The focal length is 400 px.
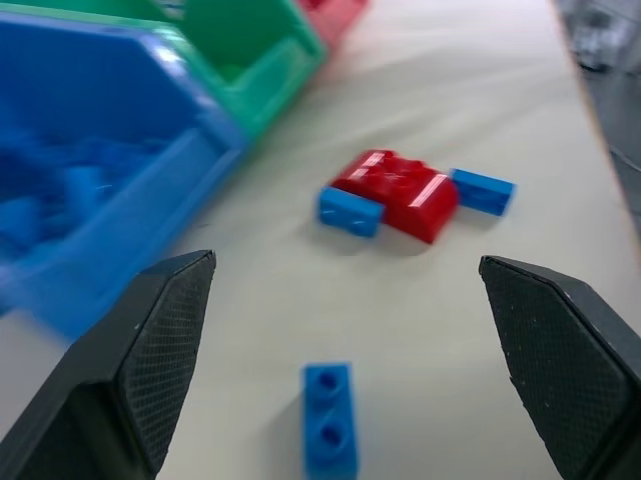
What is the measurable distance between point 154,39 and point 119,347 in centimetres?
16.6

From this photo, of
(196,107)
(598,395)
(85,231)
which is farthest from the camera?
(196,107)

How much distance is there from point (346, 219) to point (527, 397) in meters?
0.12

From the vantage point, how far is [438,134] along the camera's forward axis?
0.810 ft

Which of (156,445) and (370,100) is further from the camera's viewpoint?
(370,100)

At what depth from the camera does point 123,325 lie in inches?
2.53

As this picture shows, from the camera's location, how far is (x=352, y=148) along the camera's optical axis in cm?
24.0

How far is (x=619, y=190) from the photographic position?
0.20 meters

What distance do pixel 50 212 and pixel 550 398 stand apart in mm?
189

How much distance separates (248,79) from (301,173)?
0.191ft

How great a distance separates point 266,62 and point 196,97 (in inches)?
2.52

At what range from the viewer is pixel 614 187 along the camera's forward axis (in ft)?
0.67

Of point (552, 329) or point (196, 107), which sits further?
point (196, 107)

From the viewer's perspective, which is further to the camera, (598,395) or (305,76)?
(305,76)

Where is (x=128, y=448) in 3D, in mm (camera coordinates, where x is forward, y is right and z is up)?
(61, -30, -33)

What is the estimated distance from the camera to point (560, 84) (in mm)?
287

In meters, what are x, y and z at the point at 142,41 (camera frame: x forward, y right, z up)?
(0.176, -0.080, 0.090)

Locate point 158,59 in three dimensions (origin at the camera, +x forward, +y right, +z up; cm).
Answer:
(17.7, -7.3, 8.3)

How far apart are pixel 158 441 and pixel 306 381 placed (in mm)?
63

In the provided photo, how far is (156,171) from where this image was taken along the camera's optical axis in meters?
0.16

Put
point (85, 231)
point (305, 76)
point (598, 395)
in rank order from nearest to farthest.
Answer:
1. point (598, 395)
2. point (85, 231)
3. point (305, 76)

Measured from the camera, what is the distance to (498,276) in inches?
3.71

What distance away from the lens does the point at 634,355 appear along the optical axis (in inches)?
2.38
